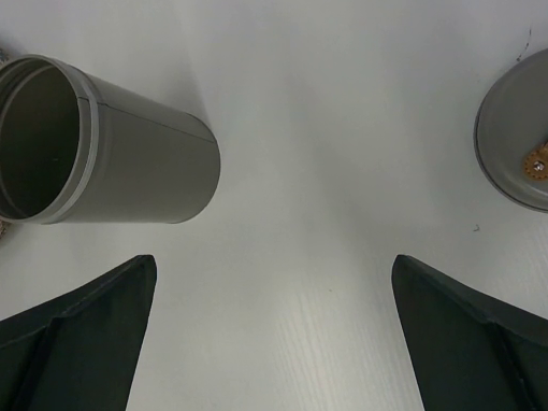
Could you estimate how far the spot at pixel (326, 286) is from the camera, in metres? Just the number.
0.338
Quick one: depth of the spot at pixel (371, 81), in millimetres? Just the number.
330
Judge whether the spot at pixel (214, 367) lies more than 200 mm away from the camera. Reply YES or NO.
YES
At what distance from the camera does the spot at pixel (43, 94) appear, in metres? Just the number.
0.288
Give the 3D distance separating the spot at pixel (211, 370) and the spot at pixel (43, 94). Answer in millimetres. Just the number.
261
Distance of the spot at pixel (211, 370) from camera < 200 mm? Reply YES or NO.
NO
